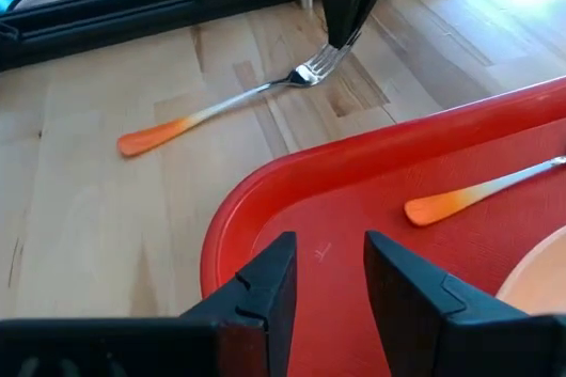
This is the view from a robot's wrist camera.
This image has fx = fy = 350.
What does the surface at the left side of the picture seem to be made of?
Light-colored wood

Work out how far the tray at (x=380, y=163) is from the camera's viewpoint. Answer in cm. Digits only.
22.3

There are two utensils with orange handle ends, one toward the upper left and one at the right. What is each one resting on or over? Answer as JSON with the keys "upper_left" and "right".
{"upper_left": "wooden table", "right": "red tray"}

Lateral offset, tool tip to the tray at (x=380, y=163) (cm)? Digits only. Positive means right.
4.1

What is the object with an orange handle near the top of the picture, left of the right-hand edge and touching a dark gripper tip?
A fork

